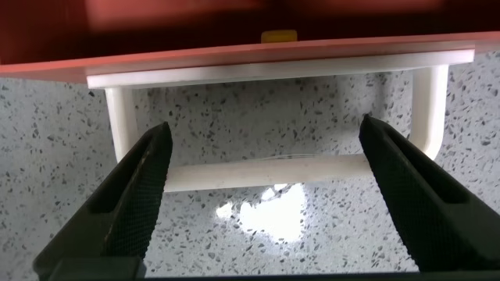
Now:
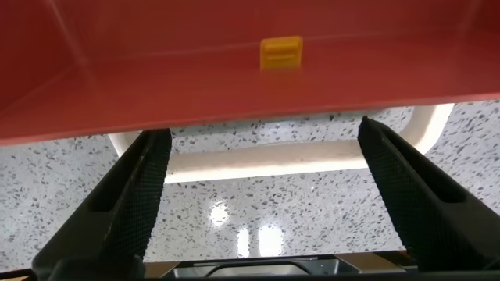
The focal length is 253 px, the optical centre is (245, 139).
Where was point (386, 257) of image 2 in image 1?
out of view
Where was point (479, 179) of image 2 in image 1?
out of view
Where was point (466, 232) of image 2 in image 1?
on the gripper
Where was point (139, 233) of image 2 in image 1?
on the gripper
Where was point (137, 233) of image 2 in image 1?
on the gripper
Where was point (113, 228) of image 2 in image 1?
on the gripper
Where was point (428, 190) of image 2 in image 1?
on the gripper
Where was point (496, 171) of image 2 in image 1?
out of view
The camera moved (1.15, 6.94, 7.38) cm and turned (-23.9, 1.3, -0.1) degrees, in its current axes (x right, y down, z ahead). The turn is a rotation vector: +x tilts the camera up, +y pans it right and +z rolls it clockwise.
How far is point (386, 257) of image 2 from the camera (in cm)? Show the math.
Match in image 1: out of view, so can't triangulate
Estimated depth ≈ 31.3 cm
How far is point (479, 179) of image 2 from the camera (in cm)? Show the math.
Match in image 1: out of view, so can't triangulate
Estimated depth ≈ 17.8 cm
